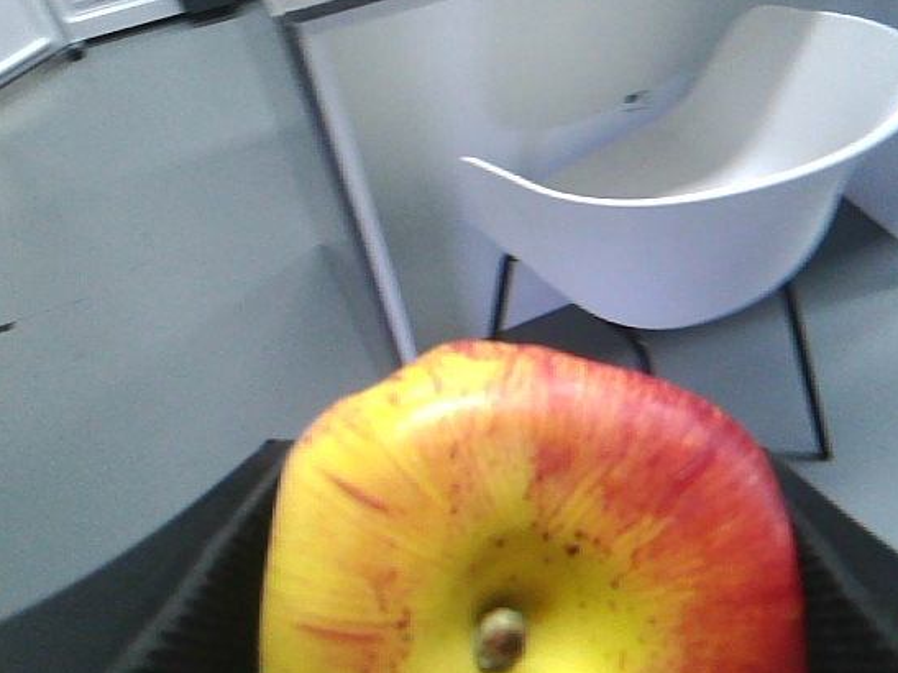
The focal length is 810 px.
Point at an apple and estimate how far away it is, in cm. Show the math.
Pixel: (532, 537)
Edges: (273, 530), (792, 530)
Span in the image = 792 - 273 = 519 px
Real span ≈ 6.1 cm
Depth = focal length * real span / span in the image = 810 * 6.1 / 519 = 9.5 cm
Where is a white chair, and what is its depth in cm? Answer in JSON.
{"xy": [705, 210], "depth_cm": 82.2}
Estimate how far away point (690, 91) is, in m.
1.417
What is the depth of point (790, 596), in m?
0.093
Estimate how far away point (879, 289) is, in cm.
171.9
